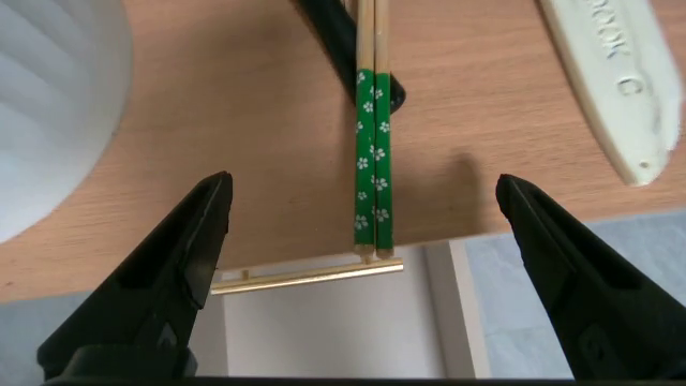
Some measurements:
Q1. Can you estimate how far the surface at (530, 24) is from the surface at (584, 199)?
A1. About 97 millimeters, straight-line.

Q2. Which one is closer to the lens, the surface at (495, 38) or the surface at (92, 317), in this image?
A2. Looks like the surface at (92, 317).

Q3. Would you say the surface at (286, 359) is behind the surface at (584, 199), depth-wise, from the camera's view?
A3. yes

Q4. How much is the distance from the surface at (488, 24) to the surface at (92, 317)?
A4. That's roughly 216 millimeters.

